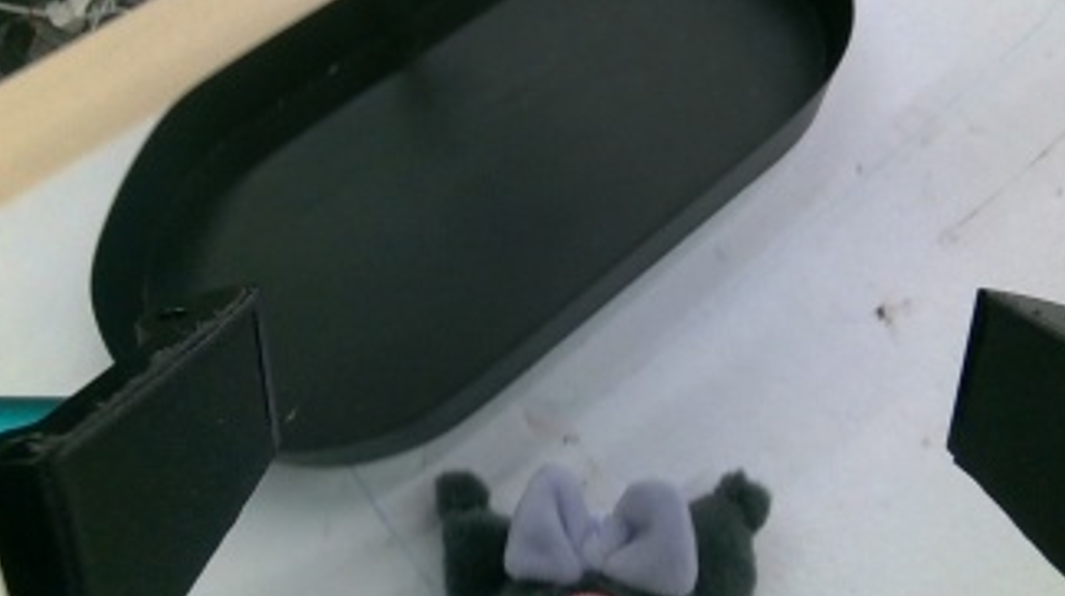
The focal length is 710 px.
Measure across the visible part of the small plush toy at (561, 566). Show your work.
Real size ≈ 8.0 cm
Edges: (447, 566), (752, 566)
Size in the image = 752 - 447 = 305 px
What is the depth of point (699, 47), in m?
0.29
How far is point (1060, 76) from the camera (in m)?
0.28
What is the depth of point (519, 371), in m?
0.23
